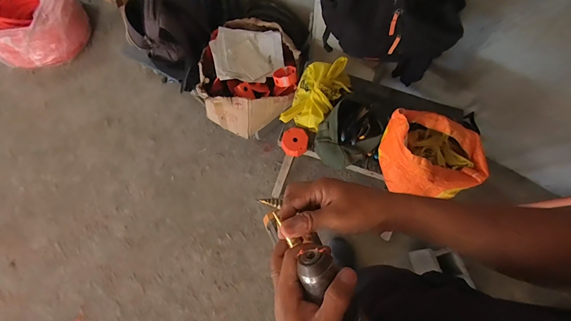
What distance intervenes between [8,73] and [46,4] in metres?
0.476

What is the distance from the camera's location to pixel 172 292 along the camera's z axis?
1.365m

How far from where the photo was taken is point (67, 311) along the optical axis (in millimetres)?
1334

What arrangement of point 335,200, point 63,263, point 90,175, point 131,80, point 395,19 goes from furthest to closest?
1. point 131,80
2. point 90,175
3. point 63,263
4. point 395,19
5. point 335,200

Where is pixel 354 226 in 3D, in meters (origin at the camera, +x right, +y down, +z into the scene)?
(0.074, 0.071, 0.323)

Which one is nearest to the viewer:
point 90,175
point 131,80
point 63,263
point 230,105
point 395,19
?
point 395,19

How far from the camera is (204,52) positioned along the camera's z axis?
4.402ft

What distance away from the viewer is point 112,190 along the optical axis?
1541mm

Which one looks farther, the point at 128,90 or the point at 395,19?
the point at 128,90

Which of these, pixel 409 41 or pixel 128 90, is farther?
pixel 128 90

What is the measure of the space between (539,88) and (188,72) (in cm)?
145.7

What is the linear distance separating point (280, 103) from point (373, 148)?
1.515 feet

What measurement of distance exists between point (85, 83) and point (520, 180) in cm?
246.2

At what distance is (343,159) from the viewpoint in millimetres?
1092

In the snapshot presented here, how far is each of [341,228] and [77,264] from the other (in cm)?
156.3

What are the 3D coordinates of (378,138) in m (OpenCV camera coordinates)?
(0.339, -0.081, 1.087)

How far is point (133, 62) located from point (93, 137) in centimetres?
54.6

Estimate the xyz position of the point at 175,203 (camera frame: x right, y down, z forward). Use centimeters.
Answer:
(-56.7, 22.1, 153.7)

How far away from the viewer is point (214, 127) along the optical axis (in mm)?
1651

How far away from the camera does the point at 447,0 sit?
74.8cm

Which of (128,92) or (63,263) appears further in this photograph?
(128,92)

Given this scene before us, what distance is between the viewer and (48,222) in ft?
4.822

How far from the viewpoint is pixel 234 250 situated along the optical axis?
1.444 m
